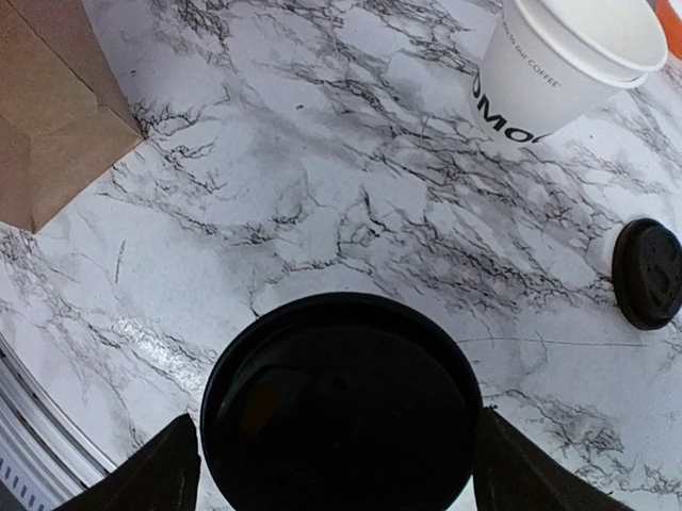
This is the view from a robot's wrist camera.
Where's the marble relative to you, gripper frame, all three ways?
A: 0.01 m left, 0.04 m down and 0.17 m forward
B: 0.01 m left, 0.04 m up and 0.17 m forward
B
Is the black lid at (647, 254) right of the gripper or left of it?
A: right
B: left
A
vertical offset of the cup at (559, 58) from the tool axis in the end effector's frame?
A: 0.11 m up
B: 0.11 m down
A
